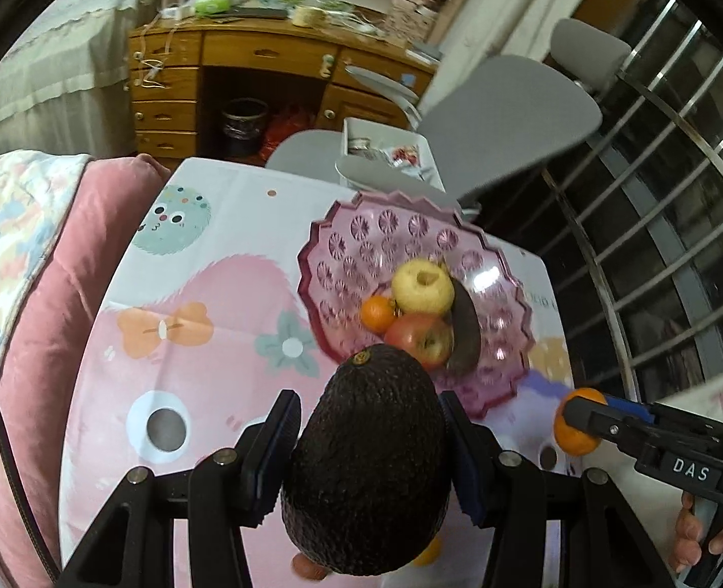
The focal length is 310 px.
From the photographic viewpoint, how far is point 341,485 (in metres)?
0.070

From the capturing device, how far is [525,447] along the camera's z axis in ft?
1.062

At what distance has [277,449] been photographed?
0.079 m

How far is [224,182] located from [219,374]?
27.1 centimetres

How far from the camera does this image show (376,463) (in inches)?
2.85

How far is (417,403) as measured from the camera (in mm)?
86

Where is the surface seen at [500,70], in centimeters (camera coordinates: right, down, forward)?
(36.1, -60.0, 60.6)

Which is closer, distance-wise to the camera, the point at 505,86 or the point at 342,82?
the point at 505,86

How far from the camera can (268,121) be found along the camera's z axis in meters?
1.279

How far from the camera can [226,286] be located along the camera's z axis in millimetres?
316

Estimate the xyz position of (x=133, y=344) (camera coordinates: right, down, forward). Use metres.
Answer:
(-0.230, 0.046, 0.250)

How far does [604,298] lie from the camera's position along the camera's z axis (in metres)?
0.486

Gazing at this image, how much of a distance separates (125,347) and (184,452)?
0.122 m

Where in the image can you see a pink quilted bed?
[53,351]

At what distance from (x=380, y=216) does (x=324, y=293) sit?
0.134 m

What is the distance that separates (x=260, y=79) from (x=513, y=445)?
164.7 cm

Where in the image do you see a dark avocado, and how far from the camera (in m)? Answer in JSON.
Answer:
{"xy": [367, 462], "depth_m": 0.073}

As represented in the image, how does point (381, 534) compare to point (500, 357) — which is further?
point (500, 357)

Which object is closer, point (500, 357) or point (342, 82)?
point (500, 357)

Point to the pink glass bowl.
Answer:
[344, 249]

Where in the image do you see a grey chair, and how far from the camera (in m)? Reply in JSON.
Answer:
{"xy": [507, 123], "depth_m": 0.543}
